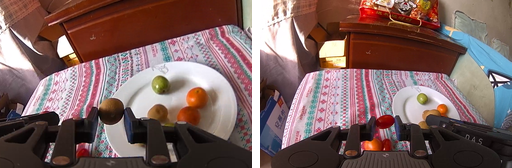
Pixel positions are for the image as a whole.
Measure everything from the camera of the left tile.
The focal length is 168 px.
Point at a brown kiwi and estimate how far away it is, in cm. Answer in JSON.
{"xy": [111, 110], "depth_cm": 13.7}
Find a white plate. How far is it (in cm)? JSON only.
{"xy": [222, 87], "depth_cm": 21.3}
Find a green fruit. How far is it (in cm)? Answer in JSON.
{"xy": [160, 84], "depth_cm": 25.5}
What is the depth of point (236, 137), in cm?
15.7
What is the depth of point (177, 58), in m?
0.330
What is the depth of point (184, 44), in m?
0.348
